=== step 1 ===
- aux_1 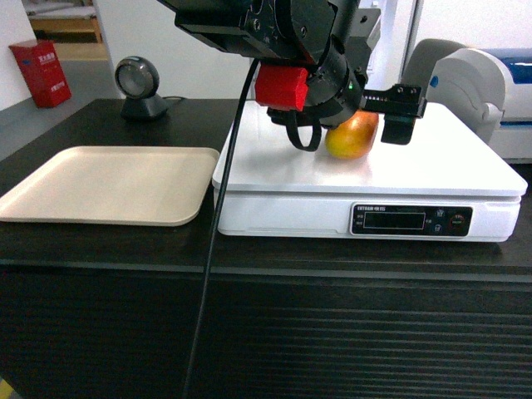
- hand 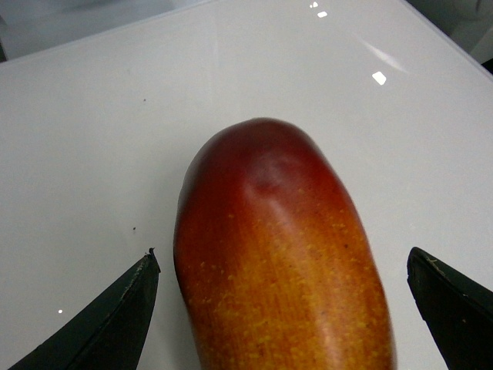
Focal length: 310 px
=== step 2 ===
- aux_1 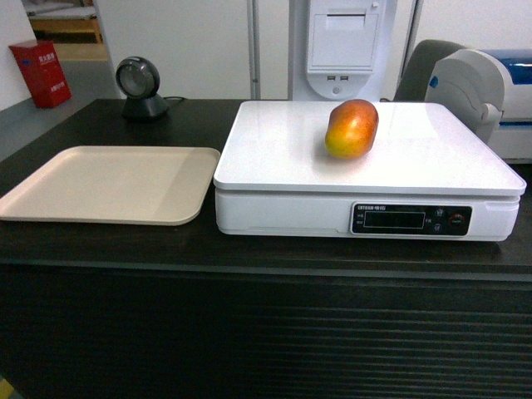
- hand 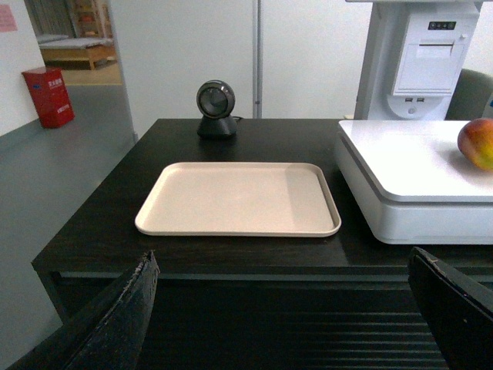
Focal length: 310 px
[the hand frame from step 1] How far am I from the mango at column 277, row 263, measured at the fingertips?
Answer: 2.5 centimetres
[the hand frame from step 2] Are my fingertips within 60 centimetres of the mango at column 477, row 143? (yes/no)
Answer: yes
